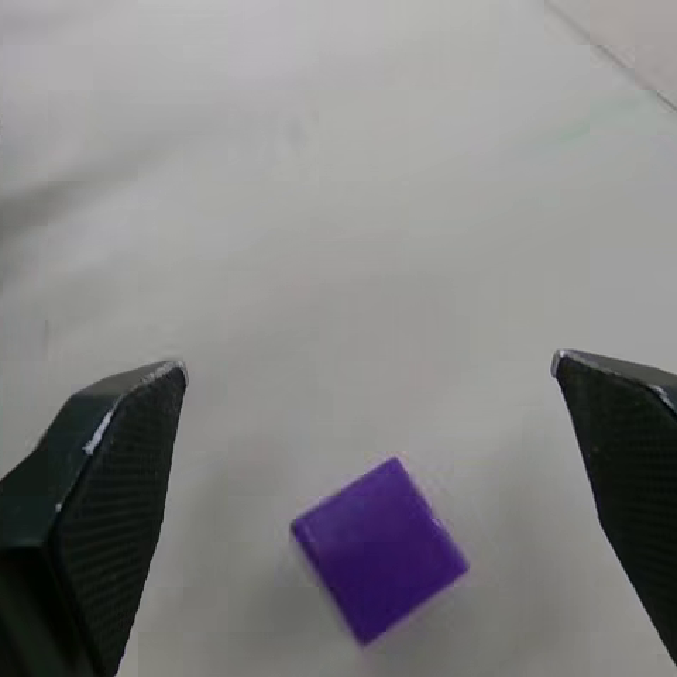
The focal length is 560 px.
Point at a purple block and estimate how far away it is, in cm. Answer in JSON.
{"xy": [373, 539], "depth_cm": 10.3}
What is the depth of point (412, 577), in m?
0.100
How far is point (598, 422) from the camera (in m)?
0.088
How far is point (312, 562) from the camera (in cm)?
10.0
